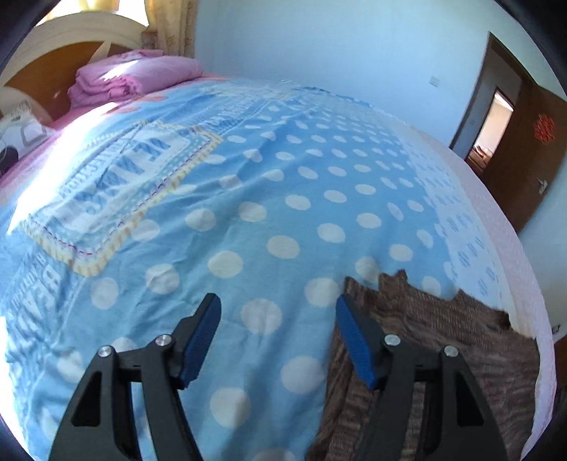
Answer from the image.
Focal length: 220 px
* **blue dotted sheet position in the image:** x=269, y=184
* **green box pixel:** green box not found
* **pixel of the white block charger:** not found
